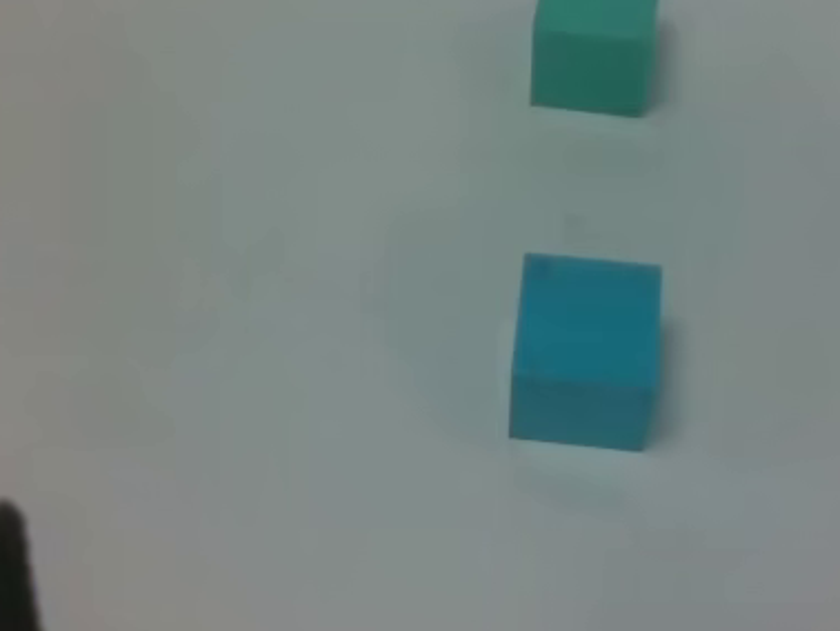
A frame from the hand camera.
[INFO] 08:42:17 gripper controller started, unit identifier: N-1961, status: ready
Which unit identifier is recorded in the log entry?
N-1961
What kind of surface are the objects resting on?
A plain, pale grey surface
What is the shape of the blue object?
The blue object is shaped like a cube.
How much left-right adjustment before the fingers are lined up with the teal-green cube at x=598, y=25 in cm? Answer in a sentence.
I need to move sideways to line up with the teal-green cube at x=598, y=25, and the move is 5.4 cm right.
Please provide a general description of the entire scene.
Two cubes, one green and one blue, rest on a plain, pale grey surface. The green cube is partly cut off by the top edge of the photo, while the blue one is fully in view. A dark object, possibly part of the gripper, is visible at the lower left edge.
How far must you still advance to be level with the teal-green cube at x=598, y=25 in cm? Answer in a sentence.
The fingertips would draw level with the teal-green cube at x=598, y=25 after a forward move of 35.3 cm.
